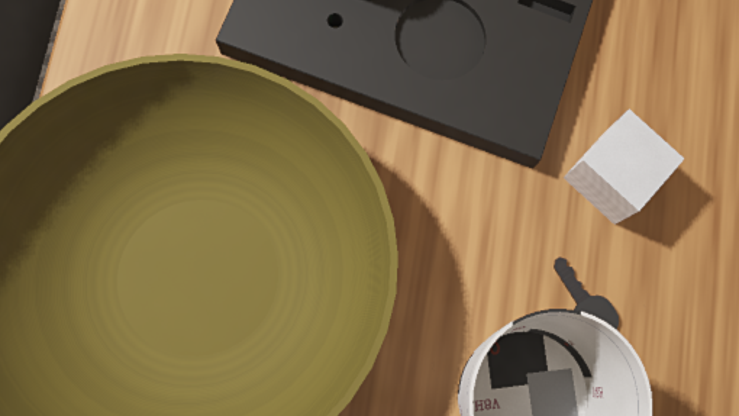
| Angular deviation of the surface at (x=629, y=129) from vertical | 90° |
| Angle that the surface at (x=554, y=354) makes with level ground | 0° |
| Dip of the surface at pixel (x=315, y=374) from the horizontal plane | 49° |
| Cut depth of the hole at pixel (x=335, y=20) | 1.5 centimeters |
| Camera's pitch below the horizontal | 78° |
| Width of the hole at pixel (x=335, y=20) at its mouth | 0.8 centimeters |
